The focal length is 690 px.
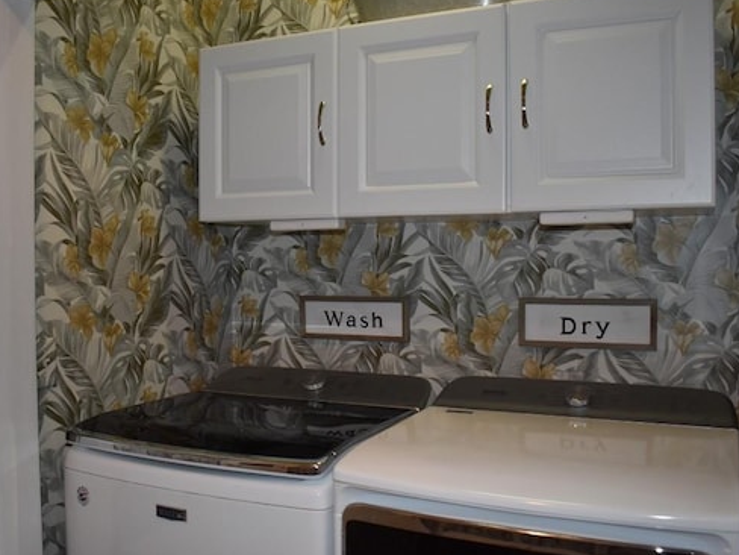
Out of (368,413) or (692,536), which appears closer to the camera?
(692,536)

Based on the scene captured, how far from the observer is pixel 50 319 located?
5.75ft

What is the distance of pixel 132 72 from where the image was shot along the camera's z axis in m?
2.05

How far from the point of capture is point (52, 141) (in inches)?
69.3

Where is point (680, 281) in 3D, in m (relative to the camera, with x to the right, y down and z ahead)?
(0.80, 0.01, 1.82)

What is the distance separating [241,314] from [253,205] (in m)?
0.52

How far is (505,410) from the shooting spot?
1845 mm

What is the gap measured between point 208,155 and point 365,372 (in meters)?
0.81

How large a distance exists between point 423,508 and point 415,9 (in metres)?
1.21

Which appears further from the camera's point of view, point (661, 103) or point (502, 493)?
point (661, 103)

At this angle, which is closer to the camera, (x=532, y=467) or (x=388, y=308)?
(x=532, y=467)

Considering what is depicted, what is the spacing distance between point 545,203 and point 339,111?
0.58m

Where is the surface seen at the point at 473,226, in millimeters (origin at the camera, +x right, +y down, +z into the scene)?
(299, -147, 2017)

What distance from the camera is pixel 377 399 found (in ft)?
6.49

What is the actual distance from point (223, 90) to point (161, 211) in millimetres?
456

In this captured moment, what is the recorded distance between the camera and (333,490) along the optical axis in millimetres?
1393

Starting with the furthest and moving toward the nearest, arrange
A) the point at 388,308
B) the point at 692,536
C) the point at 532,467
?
the point at 388,308 > the point at 532,467 > the point at 692,536

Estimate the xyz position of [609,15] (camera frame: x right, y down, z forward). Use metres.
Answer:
(0.54, -0.59, 1.57)

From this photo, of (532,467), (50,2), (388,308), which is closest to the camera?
(532,467)

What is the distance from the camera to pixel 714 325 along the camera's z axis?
180cm

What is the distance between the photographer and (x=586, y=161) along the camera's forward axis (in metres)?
1.59

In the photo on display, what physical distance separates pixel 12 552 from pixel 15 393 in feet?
1.26

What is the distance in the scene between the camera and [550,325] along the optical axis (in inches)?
76.1
